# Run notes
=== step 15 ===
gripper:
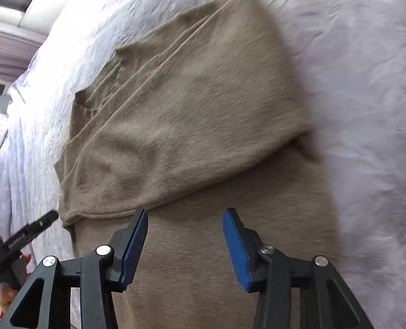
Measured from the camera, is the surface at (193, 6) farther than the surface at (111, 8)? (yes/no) No
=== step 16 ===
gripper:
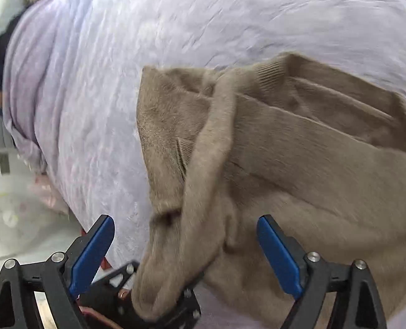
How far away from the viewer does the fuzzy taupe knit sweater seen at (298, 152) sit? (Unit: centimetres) Somewhere near 15.2 cm.
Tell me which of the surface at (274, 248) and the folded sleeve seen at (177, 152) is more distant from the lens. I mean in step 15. I think the folded sleeve seen at (177, 152).
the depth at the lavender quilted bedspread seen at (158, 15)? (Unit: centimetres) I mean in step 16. It's 25.5 cm away.
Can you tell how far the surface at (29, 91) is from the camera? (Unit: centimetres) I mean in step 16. Its depth is about 51.9 cm.
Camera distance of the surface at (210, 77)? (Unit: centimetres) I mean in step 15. The surface at (210, 77) sits about 13.0 cm away.
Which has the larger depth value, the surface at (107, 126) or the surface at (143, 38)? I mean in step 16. I'd go with the surface at (107, 126).
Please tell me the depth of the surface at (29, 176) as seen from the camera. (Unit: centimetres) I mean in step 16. I'd estimate 72.9 cm.
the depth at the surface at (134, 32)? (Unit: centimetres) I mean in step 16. It's about 29.4 cm away.
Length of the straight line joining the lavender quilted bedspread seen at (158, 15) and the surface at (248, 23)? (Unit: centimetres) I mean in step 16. About 17.7 cm apart.
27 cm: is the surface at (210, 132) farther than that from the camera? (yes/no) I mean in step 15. No
